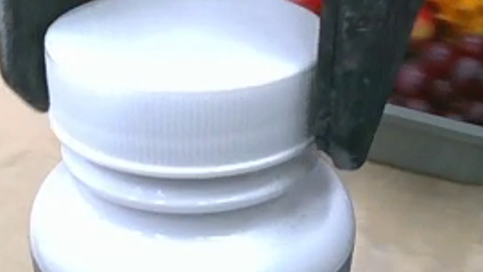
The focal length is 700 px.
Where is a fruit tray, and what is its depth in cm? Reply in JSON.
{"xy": [419, 142], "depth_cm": 41.8}
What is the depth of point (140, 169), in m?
0.082
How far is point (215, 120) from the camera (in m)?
0.080
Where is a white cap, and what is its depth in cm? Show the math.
Position in the image: (185, 79)
Edge pixels: (49, 82), (310, 82)
Apparent size = 310 − 49 = 261 px
Physical size ≈ 3.2 cm
Depth = focal length × physical size / apparent size = 700 × 3.2 / 261 = 8.6 cm
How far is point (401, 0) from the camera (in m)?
0.081
